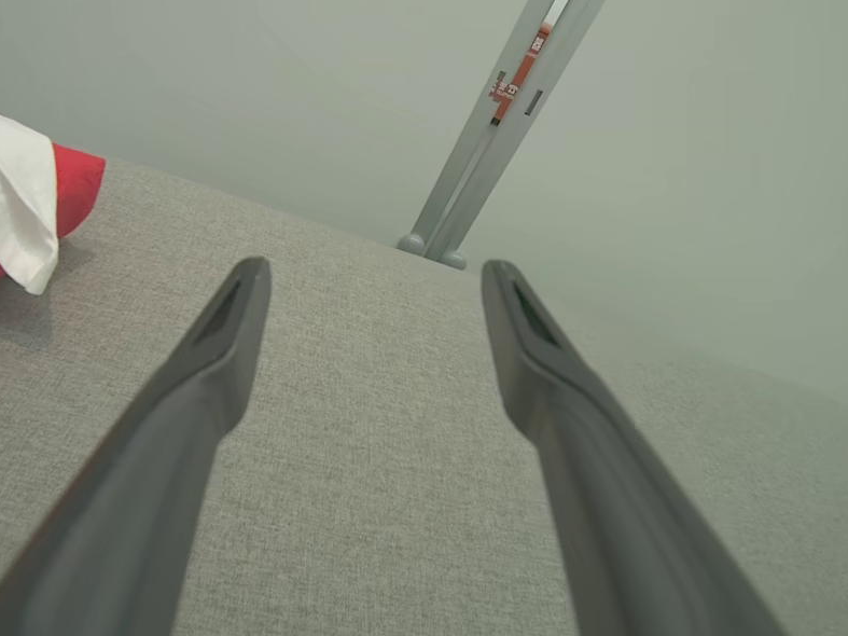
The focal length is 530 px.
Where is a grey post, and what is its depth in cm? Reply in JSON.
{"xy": [482, 175], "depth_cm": 73.6}
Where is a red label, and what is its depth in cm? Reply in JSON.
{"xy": [524, 71], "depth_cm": 66.5}
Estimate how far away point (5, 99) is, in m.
0.68
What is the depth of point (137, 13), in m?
0.63
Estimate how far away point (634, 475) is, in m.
0.06
